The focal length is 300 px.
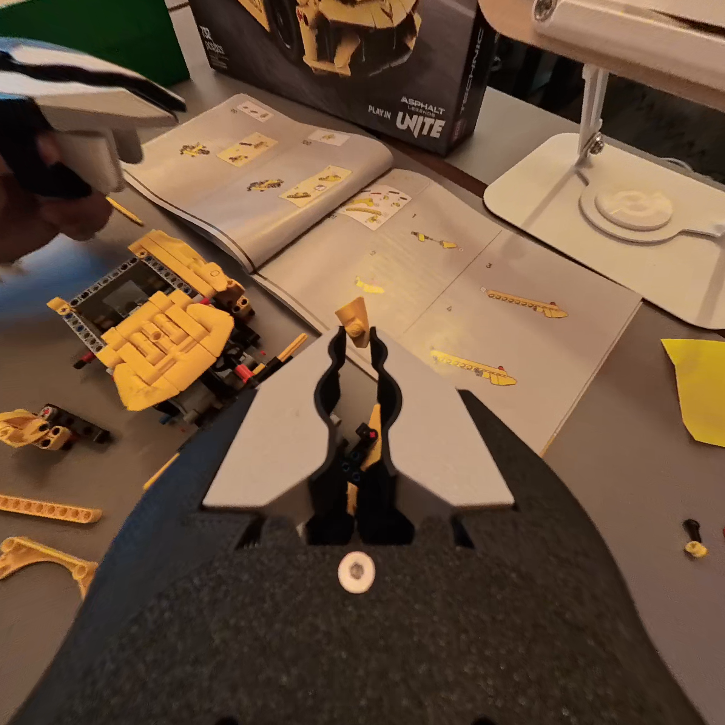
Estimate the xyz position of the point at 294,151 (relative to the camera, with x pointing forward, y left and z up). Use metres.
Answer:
(0.332, 0.074, 0.231)

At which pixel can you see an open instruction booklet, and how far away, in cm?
(431, 298), 25.0 cm

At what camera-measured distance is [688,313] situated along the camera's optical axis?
9.13 inches

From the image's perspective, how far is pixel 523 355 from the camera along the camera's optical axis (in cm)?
22.5

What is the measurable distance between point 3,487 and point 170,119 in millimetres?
260

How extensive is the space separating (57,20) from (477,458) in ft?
1.906

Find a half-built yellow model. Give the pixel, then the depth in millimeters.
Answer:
(157,333), 170 millimeters

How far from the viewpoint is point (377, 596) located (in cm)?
4.7

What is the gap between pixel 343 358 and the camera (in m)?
0.127

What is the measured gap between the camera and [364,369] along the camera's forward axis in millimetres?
225

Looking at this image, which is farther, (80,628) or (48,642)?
(48,642)

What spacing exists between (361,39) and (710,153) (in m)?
1.806

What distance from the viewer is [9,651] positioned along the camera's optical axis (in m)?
0.163

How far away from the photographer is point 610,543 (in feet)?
0.567

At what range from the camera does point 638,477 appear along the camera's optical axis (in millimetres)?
187

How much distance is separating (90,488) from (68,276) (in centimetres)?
20.2

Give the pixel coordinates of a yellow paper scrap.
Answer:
(698, 388)

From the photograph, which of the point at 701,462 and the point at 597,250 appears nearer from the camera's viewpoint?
the point at 701,462

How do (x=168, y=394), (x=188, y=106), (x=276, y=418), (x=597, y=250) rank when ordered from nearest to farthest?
1. (x=276, y=418)
2. (x=168, y=394)
3. (x=597, y=250)
4. (x=188, y=106)

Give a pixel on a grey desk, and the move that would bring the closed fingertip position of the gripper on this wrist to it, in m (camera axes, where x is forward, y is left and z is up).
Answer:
(656, 582), offset (0.012, -0.159, -0.134)

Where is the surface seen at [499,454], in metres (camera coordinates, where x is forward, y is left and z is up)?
(0.074, -0.033, -0.022)
